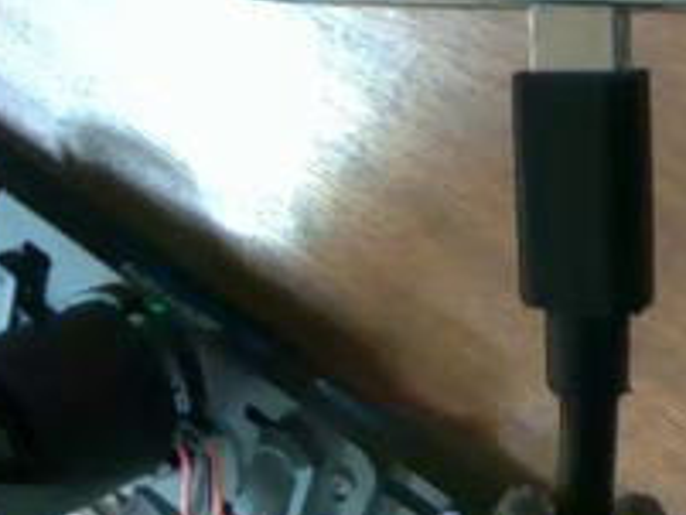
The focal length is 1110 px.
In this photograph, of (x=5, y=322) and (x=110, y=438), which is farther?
(x=5, y=322)

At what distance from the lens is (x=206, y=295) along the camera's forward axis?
41.7 centimetres

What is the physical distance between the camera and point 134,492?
41.9 cm

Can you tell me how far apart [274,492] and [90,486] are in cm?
5.4

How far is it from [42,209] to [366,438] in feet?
0.497

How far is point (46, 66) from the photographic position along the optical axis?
449 millimetres

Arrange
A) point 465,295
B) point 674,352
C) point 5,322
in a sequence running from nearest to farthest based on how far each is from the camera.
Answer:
point 674,352 → point 465,295 → point 5,322

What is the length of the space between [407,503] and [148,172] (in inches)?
6.17

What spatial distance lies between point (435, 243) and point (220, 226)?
91mm

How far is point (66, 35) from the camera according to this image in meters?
0.438

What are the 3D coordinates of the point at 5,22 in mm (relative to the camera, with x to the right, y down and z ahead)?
(-126, -92, 458)

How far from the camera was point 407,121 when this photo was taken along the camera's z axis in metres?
0.351

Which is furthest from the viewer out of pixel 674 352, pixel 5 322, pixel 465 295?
pixel 5 322

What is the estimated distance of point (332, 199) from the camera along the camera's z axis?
378 millimetres

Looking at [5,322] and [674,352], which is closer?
[674,352]

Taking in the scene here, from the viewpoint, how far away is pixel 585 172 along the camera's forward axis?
8.7 cm

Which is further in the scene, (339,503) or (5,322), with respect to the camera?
(5,322)

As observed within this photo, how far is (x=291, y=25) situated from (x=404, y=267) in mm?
88

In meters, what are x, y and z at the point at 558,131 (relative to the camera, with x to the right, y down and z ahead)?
(0.017, -0.010, 0.087)

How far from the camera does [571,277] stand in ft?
0.293

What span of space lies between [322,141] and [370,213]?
2.9 centimetres

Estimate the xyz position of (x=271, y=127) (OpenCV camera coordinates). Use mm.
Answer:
(-23, -44, 387)

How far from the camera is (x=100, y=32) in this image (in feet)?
1.398
